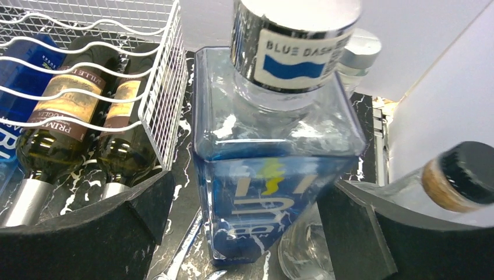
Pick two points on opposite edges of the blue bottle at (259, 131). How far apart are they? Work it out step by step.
True size ≈ 5.5 cm
Edge pixels: (193, 134), (360, 127)
Apparent size = sqrt((360 - 193)^2 + (134 - 127)^2) = 167 px
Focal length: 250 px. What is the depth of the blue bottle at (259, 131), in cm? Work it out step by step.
Distance from the camera = focal length * true size / apparent size = 250 * 5.5 / 167 = 8.2 cm
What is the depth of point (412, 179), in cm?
14.4
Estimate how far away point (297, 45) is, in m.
0.061
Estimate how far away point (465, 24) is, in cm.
34.9
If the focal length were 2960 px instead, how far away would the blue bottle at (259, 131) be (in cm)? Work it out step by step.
Distance from the camera = focal length * true size / apparent size = 2960 * 5.5 / 167 = 97.5 cm
